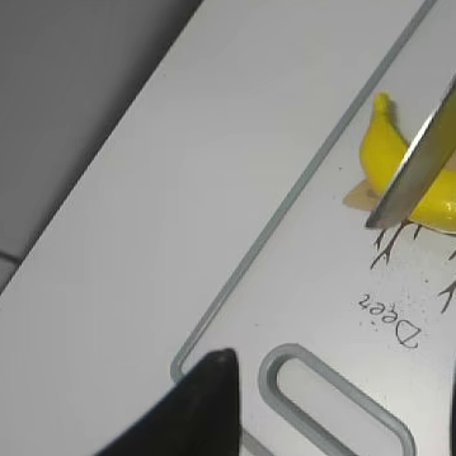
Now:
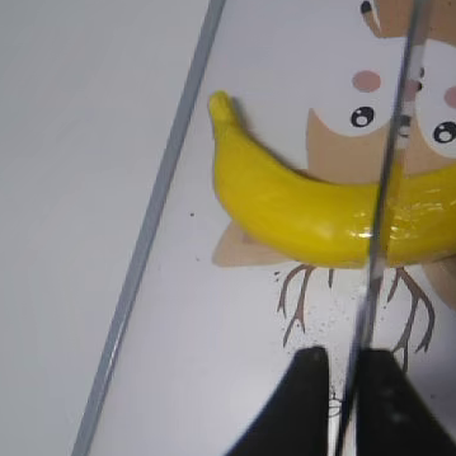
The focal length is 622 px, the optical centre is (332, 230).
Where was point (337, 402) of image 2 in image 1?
[393, 313]
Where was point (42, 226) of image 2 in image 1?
[244, 152]
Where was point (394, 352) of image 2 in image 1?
[442, 294]
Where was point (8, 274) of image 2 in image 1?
[214, 176]
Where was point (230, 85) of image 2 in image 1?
[393, 92]
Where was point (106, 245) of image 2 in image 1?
[279, 175]
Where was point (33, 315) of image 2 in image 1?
[221, 206]
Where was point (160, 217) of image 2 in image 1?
[319, 165]
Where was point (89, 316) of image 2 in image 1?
[254, 216]
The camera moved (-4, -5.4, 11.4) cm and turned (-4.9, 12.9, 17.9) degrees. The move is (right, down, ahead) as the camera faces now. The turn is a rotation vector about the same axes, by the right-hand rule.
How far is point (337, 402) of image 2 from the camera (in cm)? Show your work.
Match in image 1: (393, 313)
Lens distortion: small
With the camera's turn undone = (393, 313) rotated by (4.9, -12.9, -17.9) degrees = (269, 259)
Parallax in y = 259 - 402 = -143 px
Pixels from centre = 259 - 230 = 29 px
Depth = (focal length * move down - pixels from centre * move ahead) / parallax = (622 * (-5.4) - 29 * 11.4) / (-143) = (-3358.8 - 330.6) / (-143) = -3689.4 / (-143) = 25.8 cm
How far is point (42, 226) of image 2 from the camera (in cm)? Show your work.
Match in image 1: (244, 152)
Lens distortion: small
With the camera's turn undone = (244, 152) rotated by (4.9, -12.9, -17.9) degrees = (63, 147)
Parallax in y = 147 - 226 = -79 px
Pixels from centre = 147 - 230 = -83 px
Depth = (focal length * move down - pixels from centre * move ahead) / parallax = (622 * (-5.4) - (-83) * 11.4) / (-79) = (-3358.8 - (-946.2)) / (-79) = -2412.6 / (-79) = 30.5 cm
